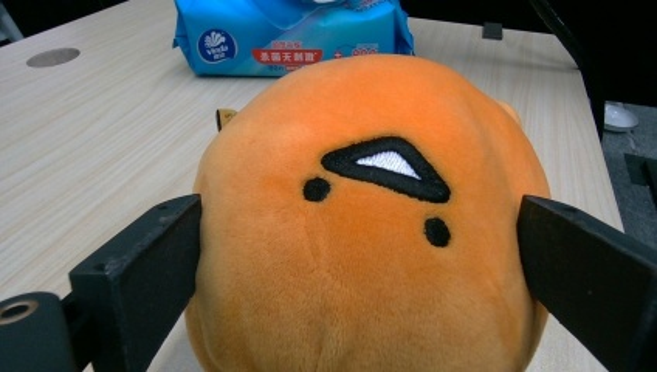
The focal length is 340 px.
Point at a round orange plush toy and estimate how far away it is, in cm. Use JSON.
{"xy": [371, 169], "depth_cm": 7.8}
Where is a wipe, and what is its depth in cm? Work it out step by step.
Position in the image: (242, 37)
Edge pixels: (175, 37), (411, 37)
Size in the image = 411 - 175 = 236 px
Actual size ≈ 20.7 cm
Distance = focal length * actual size / size in the image = 340 * 20.7 / 236 = 29.8 cm
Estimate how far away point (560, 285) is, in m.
0.07
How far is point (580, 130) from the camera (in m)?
0.25
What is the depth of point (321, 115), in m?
0.08
